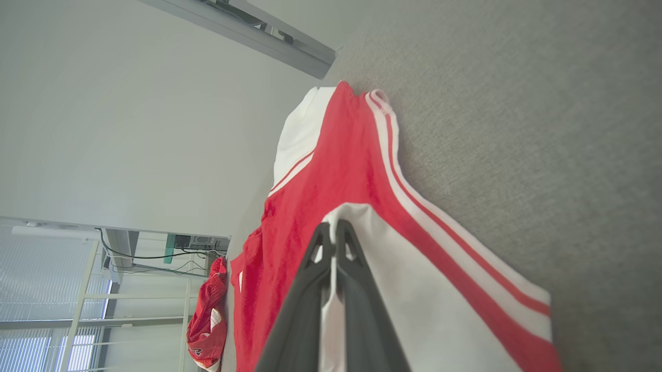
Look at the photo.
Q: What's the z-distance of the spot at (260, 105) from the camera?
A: Maybe 642 mm.
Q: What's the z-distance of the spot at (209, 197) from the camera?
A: Maybe 950 mm.
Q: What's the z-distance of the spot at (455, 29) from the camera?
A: Maybe 159 mm.
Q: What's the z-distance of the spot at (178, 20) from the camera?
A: Maybe 455 mm.
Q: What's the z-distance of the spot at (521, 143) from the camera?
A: Maybe 110 mm.
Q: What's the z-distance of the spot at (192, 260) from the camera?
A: Maybe 1370 mm.
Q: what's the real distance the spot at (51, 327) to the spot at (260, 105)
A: The distance is about 1942 mm.
